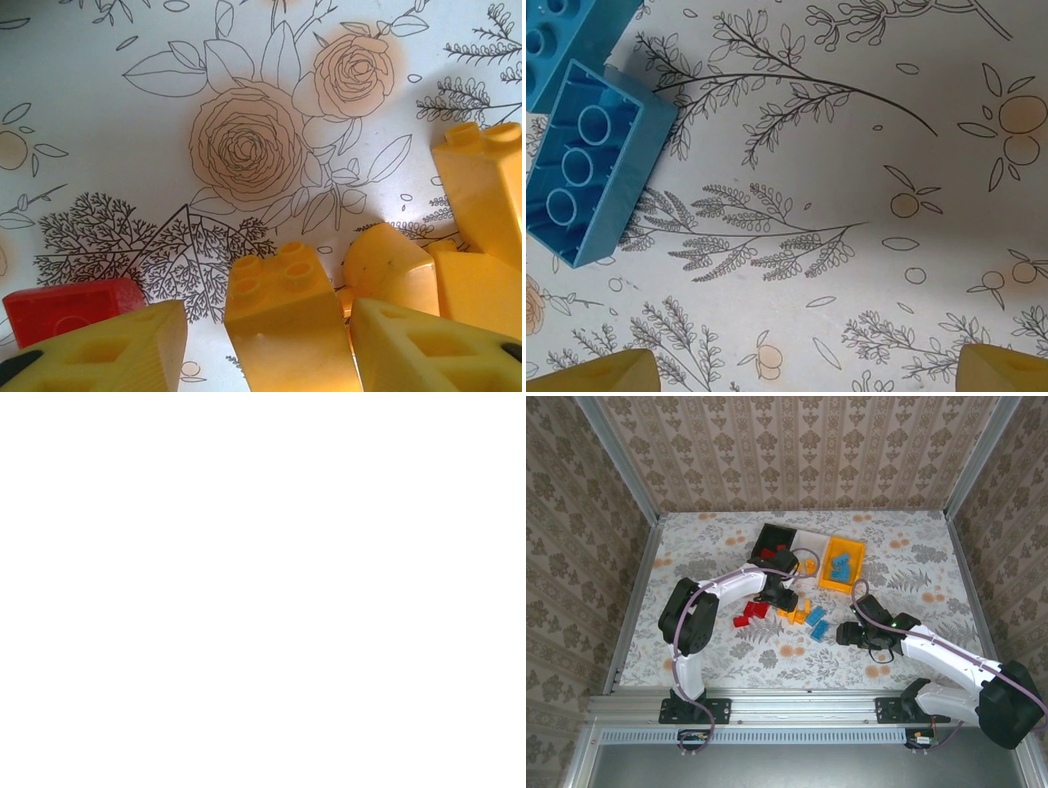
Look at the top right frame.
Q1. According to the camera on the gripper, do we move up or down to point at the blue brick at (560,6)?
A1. It's up.

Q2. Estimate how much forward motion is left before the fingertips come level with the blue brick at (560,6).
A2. It's 8.8 cm.

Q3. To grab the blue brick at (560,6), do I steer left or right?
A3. Pretty sure it's left.

